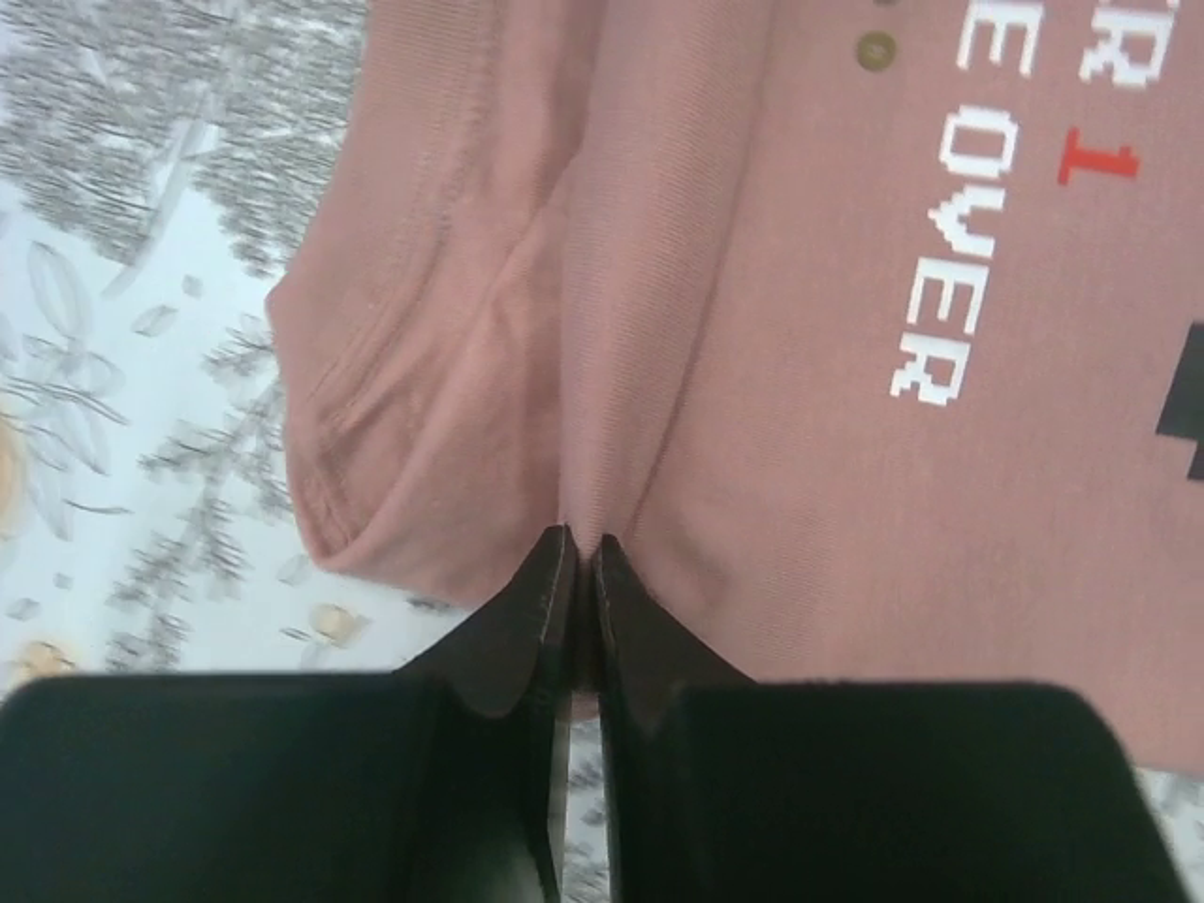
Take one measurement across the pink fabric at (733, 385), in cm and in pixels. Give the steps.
Physical size ≈ 18.0 cm
Edge pixels: (286, 385), (1169, 385)
Apparent size = 1169 − 286 = 883 px
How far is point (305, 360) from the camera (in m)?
0.155
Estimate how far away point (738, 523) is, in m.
0.154
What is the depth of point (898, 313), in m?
0.148
